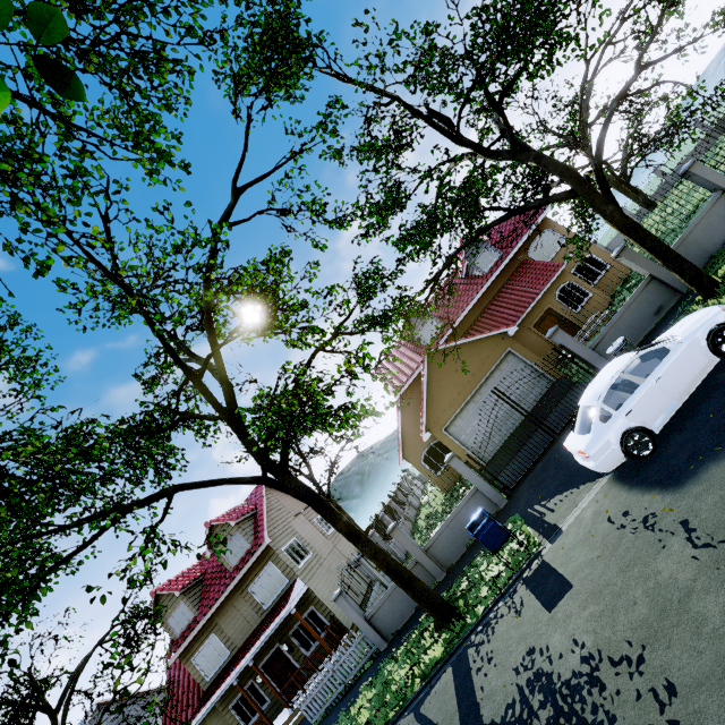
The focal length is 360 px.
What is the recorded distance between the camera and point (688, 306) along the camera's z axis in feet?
35.3

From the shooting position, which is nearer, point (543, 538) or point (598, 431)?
point (598, 431)

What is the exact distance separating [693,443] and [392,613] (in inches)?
442

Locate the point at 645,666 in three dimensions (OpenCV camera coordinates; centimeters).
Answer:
(352, 379, 451)

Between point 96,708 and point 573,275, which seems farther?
point 96,708

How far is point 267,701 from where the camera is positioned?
18.2m

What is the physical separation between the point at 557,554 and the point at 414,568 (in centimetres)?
665

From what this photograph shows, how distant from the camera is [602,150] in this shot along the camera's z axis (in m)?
11.1

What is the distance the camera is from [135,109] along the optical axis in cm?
809

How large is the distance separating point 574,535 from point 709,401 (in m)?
3.79

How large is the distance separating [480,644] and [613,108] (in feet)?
50.5

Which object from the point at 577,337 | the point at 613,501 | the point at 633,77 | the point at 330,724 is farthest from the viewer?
the point at 577,337

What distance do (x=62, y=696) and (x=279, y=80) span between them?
32.8 m

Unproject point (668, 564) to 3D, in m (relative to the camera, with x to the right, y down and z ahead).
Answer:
(4.44, 2.93, 5.25)

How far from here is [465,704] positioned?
7074 millimetres

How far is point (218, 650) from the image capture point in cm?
1909

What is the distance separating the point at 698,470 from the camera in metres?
6.06

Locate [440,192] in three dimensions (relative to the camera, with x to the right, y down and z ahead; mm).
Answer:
(2174, -4777, 10156)

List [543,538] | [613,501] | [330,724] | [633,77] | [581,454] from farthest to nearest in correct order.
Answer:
[330,724]
[633,77]
[543,538]
[581,454]
[613,501]

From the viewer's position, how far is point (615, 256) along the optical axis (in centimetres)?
1303

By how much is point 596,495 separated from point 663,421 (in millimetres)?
2166

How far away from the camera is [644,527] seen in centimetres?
623
